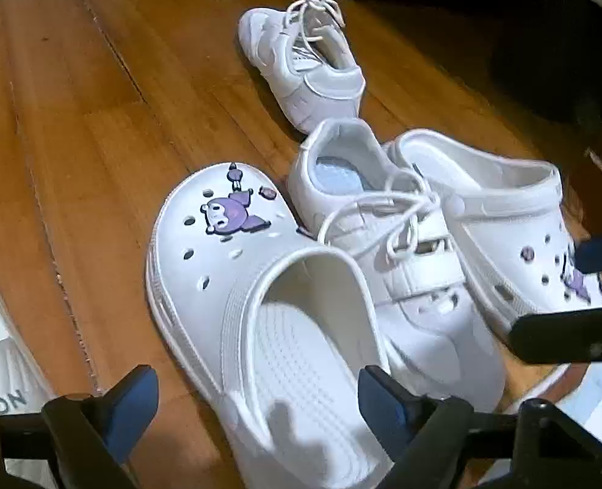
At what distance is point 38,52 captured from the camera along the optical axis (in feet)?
1.586

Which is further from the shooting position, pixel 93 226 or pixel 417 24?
pixel 417 24

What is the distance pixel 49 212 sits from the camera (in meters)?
0.336

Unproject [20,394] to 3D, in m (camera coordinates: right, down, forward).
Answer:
(-0.143, 0.075, 0.192)

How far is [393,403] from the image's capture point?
11.6 cm

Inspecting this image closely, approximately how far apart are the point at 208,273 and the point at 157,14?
20.69 inches

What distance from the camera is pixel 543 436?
8.1 cm

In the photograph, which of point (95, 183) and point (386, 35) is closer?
point (95, 183)

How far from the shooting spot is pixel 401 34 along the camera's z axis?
2.402ft

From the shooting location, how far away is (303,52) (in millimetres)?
442

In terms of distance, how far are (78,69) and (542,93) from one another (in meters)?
0.688

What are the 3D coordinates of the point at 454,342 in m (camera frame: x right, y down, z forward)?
(0.103, 0.063, 0.287)

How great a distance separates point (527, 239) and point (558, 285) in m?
0.045

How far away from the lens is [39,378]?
0.762 feet

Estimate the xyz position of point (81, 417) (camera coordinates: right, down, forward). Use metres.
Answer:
(-0.046, 0.036, 0.083)

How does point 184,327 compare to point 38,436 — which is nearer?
point 38,436

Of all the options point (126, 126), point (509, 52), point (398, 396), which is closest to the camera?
point (398, 396)

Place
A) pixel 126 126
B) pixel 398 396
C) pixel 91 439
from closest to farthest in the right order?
pixel 91 439 → pixel 398 396 → pixel 126 126

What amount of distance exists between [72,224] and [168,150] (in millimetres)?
122

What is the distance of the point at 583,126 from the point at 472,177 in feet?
1.604

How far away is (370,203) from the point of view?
0.291m

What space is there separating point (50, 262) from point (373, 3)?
30.78 inches

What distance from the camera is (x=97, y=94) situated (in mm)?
447
